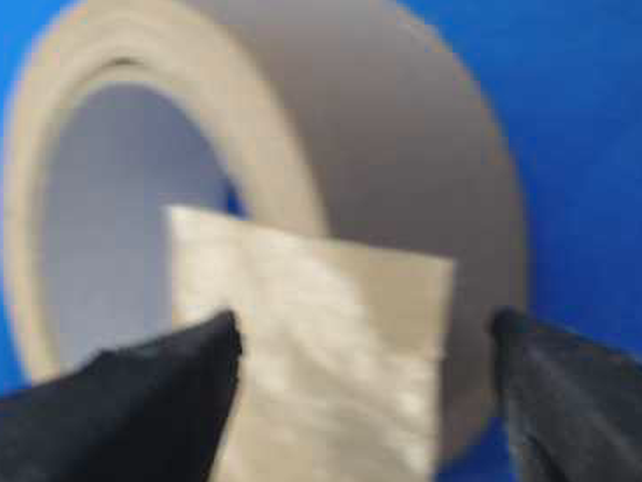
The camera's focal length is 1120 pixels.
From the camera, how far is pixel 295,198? About 15.8cm.
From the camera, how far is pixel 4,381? About 34.4cm.
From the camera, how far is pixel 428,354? About 14.9cm.
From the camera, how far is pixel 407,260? About 14.9cm.
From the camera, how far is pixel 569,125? About 18.1cm.
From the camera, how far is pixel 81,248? About 22.7cm.
